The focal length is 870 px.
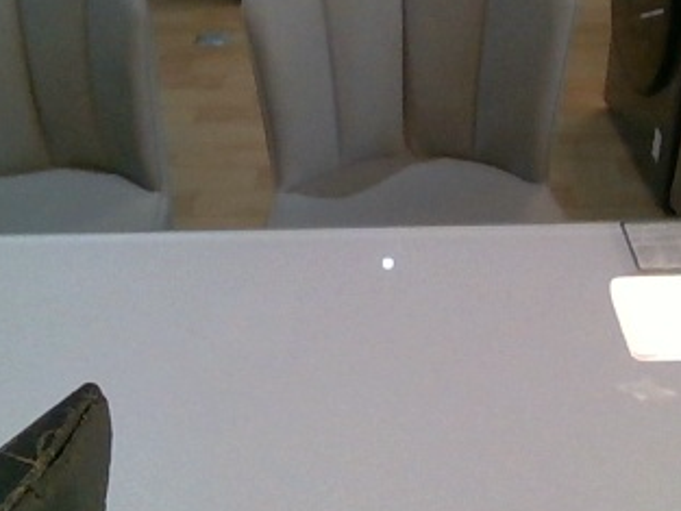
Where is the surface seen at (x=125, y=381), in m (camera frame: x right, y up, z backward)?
(-0.155, -0.091, -0.642)

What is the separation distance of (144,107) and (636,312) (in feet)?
2.804

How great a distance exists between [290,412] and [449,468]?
0.119 meters

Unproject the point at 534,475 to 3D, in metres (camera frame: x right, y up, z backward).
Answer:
(0.123, -0.139, -0.546)

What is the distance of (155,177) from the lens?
4.504ft

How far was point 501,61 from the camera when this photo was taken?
1177mm

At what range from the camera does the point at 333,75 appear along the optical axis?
1.233m

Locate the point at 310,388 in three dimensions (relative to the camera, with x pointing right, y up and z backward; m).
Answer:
(-0.021, -0.094, -0.625)

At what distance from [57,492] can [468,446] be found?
50.4 centimetres

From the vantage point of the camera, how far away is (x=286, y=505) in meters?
0.535

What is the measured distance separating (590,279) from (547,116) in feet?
1.742

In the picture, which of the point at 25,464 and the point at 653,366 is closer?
the point at 25,464

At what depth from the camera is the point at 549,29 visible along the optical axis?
3.632 feet

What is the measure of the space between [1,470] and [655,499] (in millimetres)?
510

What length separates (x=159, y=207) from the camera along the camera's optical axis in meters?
1.361

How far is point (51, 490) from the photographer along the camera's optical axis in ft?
0.283

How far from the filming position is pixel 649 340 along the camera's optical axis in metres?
0.644

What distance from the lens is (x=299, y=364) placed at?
646mm

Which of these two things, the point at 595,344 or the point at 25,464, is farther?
the point at 595,344

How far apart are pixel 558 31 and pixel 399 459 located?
2.405ft
